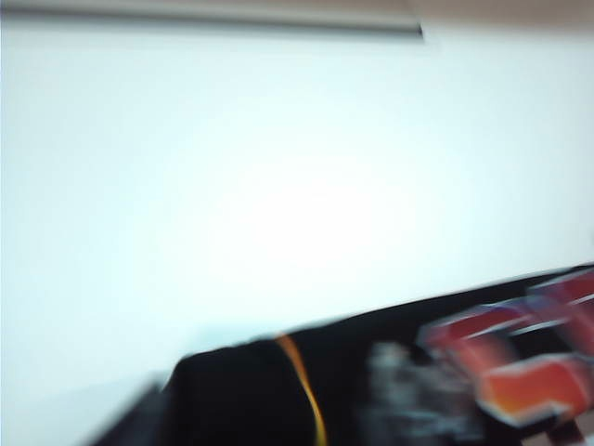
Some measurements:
> From this vantage point, how far off is the spot at (226,307)? (Unit: millimetres) Digits only.
235
> Pick the farther one: the spot at (389,183) or the spot at (32,132).
spot at (389,183)
> If I'm looking through this camera, how far away is the spot at (185,328)? (Unit: millimetres) Digits only.
223
> How far away does the spot at (81,409) sit from the point where this was shot? (Unit: millimetres) Digits only.
193
> Depth to the spot at (59,74), please. (Unit: millimetres) Digits only.
286
